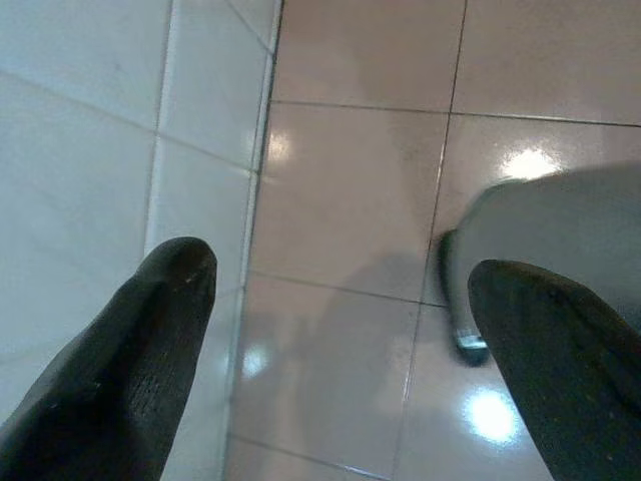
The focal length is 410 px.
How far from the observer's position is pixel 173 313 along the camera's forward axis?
75 millimetres

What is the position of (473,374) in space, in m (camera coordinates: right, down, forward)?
(0.223, 0.199, 0.606)

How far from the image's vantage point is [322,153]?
0.649 metres

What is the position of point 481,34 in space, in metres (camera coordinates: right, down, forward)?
(0.224, -0.293, 0.575)

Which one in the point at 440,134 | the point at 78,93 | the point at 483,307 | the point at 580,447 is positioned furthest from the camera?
the point at 440,134

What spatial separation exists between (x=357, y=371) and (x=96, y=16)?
56.2cm

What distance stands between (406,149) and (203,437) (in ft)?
1.852

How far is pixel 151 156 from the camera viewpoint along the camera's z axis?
42.3cm

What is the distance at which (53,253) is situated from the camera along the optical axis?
332mm

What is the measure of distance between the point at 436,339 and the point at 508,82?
386mm

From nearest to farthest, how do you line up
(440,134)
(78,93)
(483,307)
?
(483,307)
(78,93)
(440,134)

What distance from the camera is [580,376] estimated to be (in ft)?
0.221

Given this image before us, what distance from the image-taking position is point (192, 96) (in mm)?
463

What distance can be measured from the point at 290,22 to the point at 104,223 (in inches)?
17.57

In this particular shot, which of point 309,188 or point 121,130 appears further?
point 309,188

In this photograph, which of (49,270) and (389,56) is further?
(389,56)

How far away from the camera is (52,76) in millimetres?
299

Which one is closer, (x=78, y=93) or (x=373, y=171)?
(x=78, y=93)

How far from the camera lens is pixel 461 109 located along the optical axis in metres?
0.589

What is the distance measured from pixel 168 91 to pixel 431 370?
20.45 inches

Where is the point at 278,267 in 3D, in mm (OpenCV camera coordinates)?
(-74, 44, 678)

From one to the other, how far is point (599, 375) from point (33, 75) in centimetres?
36.0

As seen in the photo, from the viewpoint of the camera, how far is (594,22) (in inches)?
21.48
